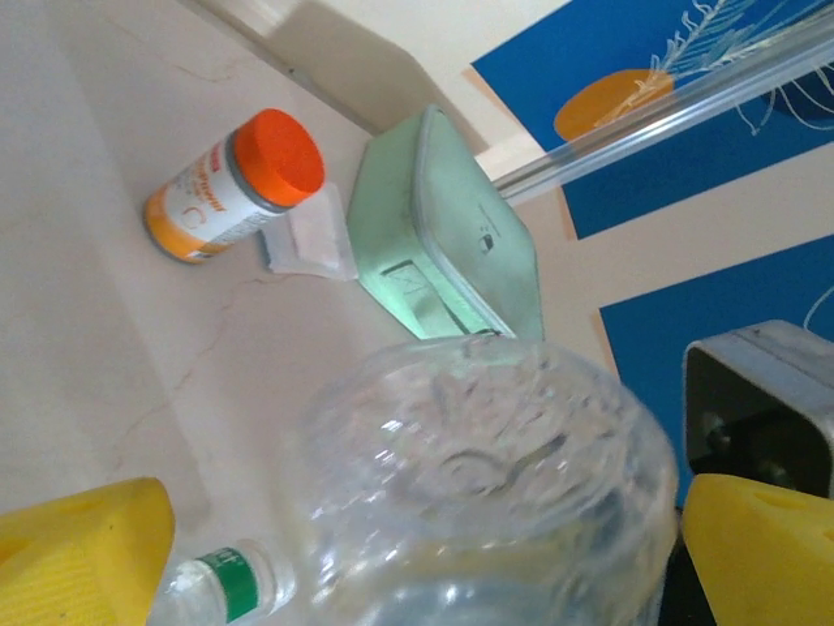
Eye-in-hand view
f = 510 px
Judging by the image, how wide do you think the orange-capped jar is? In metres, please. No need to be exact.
0.05 meters
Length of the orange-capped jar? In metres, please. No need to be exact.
0.11 meters
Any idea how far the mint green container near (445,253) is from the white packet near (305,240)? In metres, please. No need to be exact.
0.12 meters
